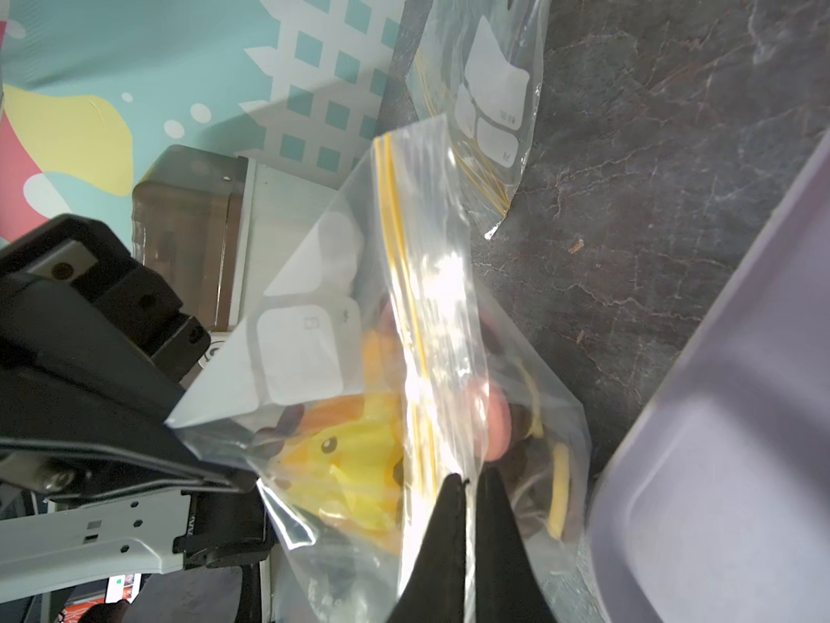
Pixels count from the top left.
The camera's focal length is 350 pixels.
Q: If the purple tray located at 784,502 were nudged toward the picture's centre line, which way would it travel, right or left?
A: left
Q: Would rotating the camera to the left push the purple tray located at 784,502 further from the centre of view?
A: yes
